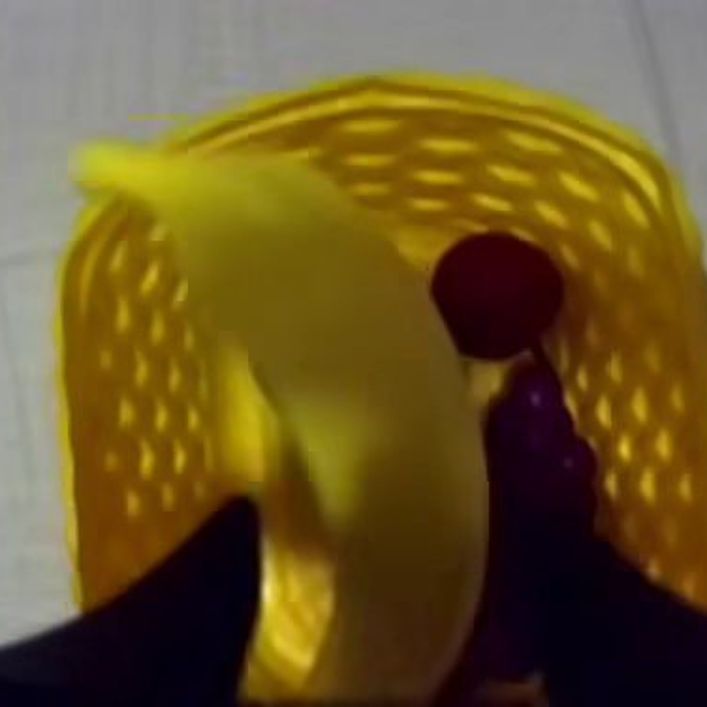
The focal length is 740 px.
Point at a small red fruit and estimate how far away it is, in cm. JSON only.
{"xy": [497, 294], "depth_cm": 24.5}
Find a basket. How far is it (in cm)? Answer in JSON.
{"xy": [388, 98], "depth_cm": 19.0}
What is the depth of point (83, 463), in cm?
17.0
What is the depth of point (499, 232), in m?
0.254
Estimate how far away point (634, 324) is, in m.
0.227
